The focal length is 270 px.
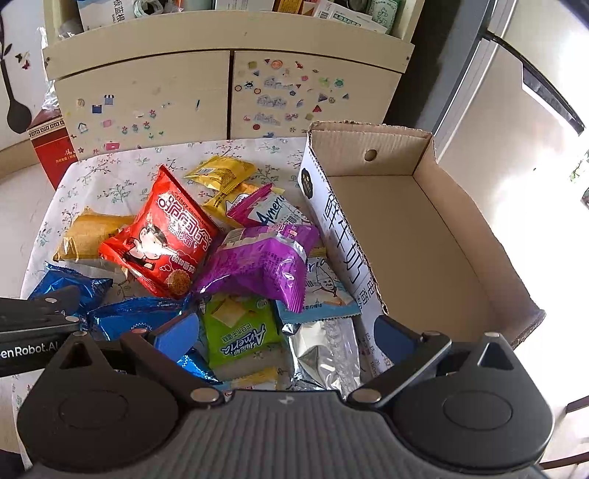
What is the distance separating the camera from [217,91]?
32.6 cm

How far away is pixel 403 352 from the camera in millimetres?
90

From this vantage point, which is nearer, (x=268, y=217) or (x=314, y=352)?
(x=314, y=352)

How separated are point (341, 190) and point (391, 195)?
74mm

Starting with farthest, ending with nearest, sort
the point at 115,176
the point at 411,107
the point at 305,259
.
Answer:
the point at 411,107, the point at 115,176, the point at 305,259

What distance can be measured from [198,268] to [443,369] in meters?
0.213

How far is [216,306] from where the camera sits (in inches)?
8.89

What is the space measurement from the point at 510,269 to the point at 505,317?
0.194ft

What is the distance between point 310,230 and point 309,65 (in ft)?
0.832

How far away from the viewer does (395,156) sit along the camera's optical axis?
1.128ft

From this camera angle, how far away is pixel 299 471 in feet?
0.115

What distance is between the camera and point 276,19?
0.254 metres

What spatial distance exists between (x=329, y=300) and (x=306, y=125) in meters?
0.306

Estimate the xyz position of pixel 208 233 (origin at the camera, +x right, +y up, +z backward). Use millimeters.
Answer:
(-76, 17, -261)

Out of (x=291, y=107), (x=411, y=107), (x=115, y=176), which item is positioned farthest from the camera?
(x=411, y=107)

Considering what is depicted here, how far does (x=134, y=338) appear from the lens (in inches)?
3.02

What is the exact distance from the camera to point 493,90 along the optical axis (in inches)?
10.52

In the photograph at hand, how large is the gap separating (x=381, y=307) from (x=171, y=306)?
6.30 inches

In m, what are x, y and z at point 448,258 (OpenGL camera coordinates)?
(0.203, -0.010, -0.300)

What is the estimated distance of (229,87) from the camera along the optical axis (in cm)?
32.8

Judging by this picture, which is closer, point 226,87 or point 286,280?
point 286,280

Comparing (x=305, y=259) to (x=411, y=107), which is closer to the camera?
(x=305, y=259)

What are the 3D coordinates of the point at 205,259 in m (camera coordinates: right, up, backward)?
(-0.075, -0.007, -0.250)
